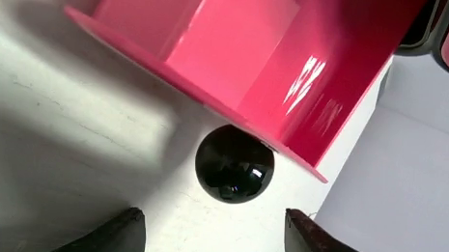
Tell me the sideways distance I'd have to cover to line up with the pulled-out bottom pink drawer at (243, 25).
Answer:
1.1 cm to the right
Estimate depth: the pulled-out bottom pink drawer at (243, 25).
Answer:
Around 14.0 cm
